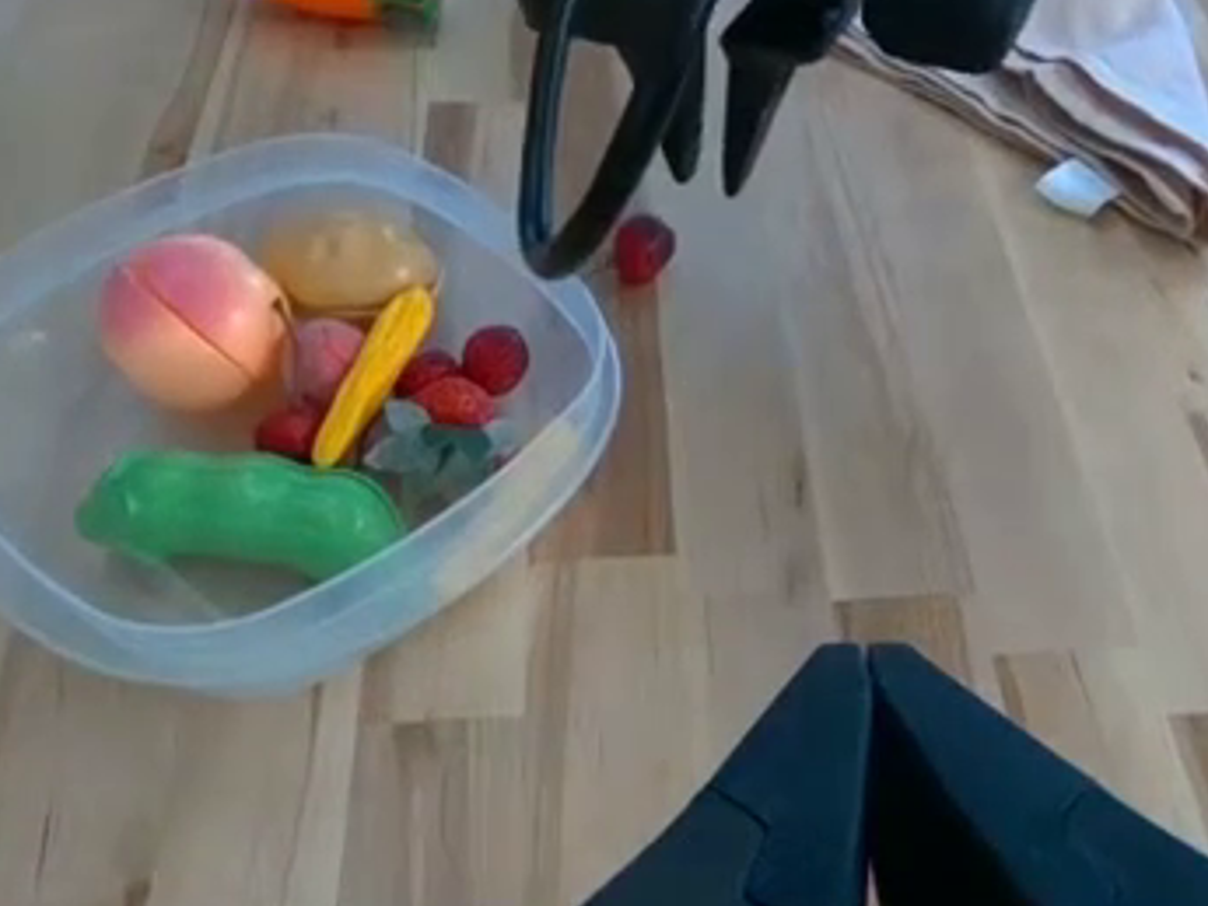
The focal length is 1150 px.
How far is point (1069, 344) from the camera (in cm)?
40.2
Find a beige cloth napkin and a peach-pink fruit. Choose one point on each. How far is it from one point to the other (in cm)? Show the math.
Beige cloth napkin: at (1090, 96), depth ≈ 46.5 cm
Peach-pink fruit: at (190, 299), depth ≈ 31.6 cm
Difference in the image plane ≈ 31.2 cm
Depth difference = 46.5 - 31.6 = 14.9 cm
Distance = √(difference in the image plane² + depth difference²) = √(31.2² + 14.9²) = 34.6 cm
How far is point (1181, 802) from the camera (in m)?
0.301
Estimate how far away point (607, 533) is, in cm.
33.9
